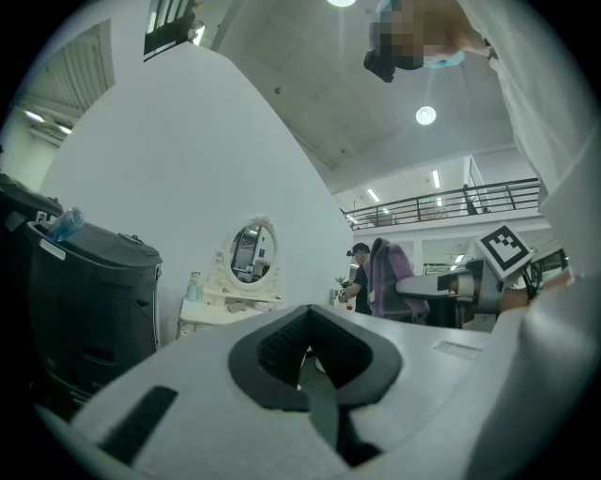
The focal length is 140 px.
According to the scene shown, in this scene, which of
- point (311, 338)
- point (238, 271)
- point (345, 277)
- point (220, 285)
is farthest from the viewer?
point (345, 277)

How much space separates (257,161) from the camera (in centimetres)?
137.3

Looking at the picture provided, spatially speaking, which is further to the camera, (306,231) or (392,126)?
(392,126)

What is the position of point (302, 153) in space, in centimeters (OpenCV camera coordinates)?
(-1.6, -121.9, 185.3)

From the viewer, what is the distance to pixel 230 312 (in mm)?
885

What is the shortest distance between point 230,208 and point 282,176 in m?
0.729

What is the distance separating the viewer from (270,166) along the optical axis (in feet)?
4.855

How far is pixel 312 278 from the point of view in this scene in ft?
5.857

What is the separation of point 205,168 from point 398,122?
5.165 m

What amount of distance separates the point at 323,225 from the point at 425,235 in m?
2.953

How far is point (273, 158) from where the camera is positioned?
151.5cm

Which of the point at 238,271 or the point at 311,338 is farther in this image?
the point at 238,271

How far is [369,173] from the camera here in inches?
177.68

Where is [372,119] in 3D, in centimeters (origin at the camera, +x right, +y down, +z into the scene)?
(207.3, -362.1, 331.7)

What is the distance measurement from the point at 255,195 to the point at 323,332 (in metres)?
1.437

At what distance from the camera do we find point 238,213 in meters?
1.221

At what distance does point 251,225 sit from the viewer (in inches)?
51.01
